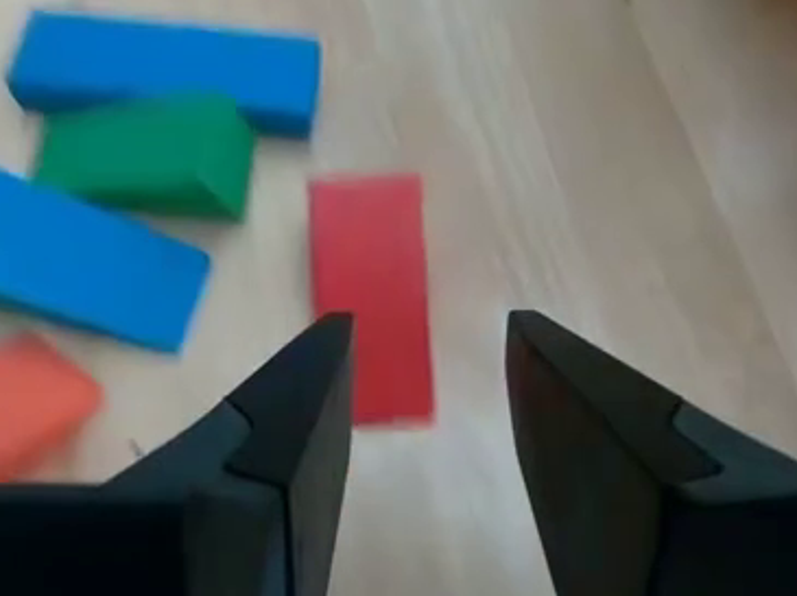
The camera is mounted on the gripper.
> If the red block at (x=365, y=208) were nudged slightly to the left from the camera's view, would the red block at (x=365, y=208) and the green block at (x=151, y=156) end up further apart or closer together?
Closer together.
> Two claims: the green block at (x=151, y=156) is to the left of the red block at (x=365, y=208), or the green block at (x=151, y=156) is to the right of the red block at (x=365, y=208), from the camera's view. Which direction appears in the false claim: left or right?
Right.
